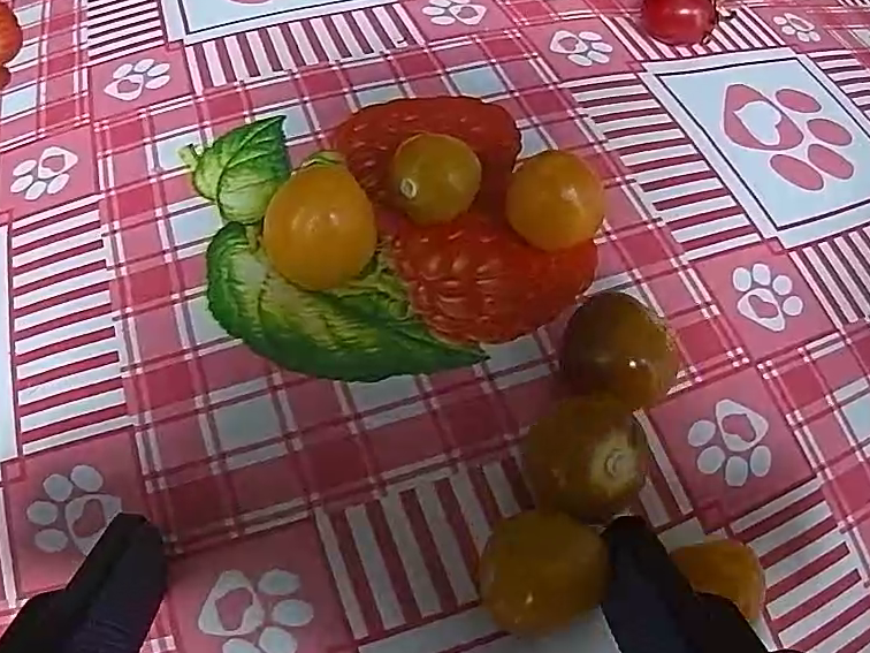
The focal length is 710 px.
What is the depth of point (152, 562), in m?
0.110
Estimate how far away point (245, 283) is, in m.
0.149
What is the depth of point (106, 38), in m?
0.198
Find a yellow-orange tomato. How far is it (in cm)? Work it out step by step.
Pixel: (554, 196)
Edge pixels: (554, 150), (554, 250)
Span in the image = 250 - 150 = 100 px
True span ≈ 2.1 cm
Depth = focal length * true span / span in the image = 710 * 2.1 / 100 = 14.9 cm
